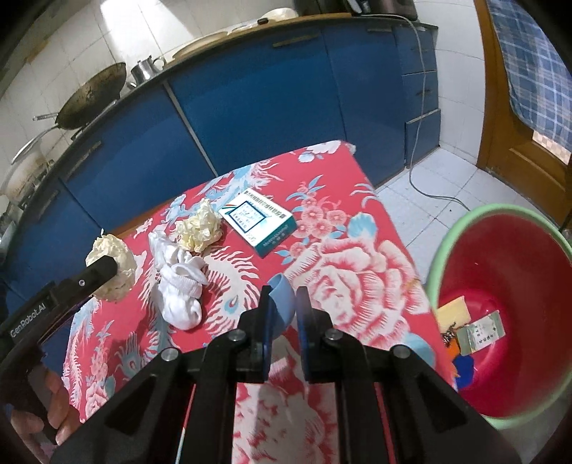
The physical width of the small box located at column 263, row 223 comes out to 5 centimeters.
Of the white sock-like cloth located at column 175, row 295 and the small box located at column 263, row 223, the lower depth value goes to the white sock-like cloth.
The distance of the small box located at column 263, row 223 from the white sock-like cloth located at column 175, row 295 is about 11 centimeters.
